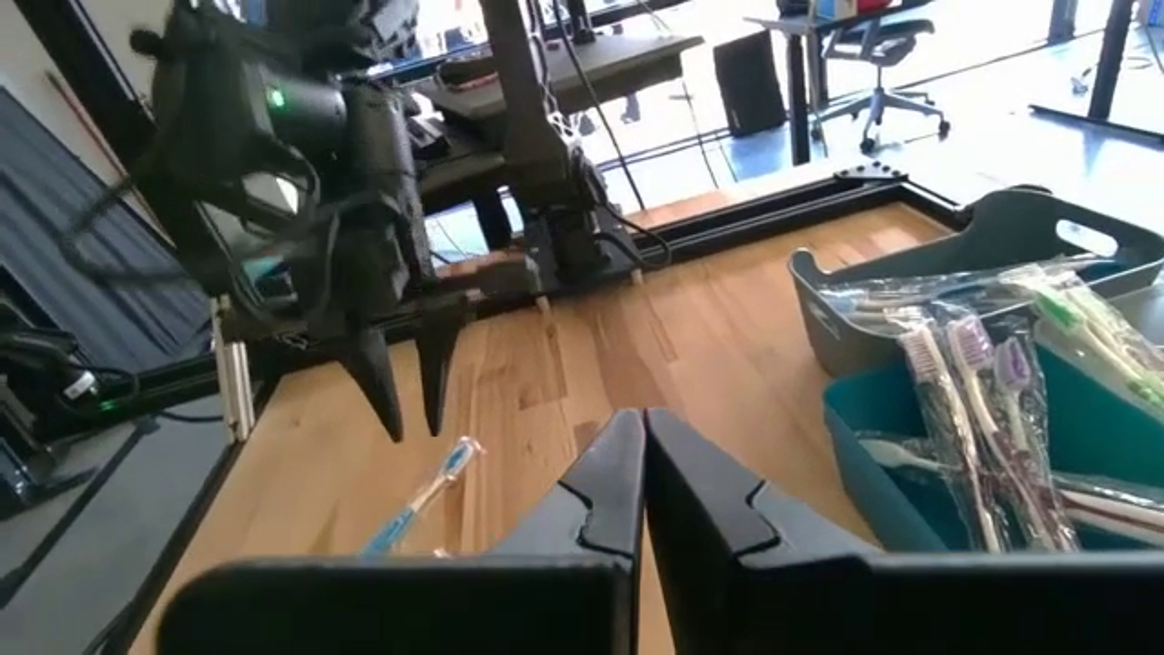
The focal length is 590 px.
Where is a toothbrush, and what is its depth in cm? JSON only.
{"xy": [928, 362], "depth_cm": 31.9}
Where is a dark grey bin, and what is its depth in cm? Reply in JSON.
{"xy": [1008, 237], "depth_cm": 45.8}
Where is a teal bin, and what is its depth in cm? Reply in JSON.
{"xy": [1104, 435], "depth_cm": 28.7}
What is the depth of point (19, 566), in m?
1.779
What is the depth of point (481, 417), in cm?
50.5
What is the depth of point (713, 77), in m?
3.525
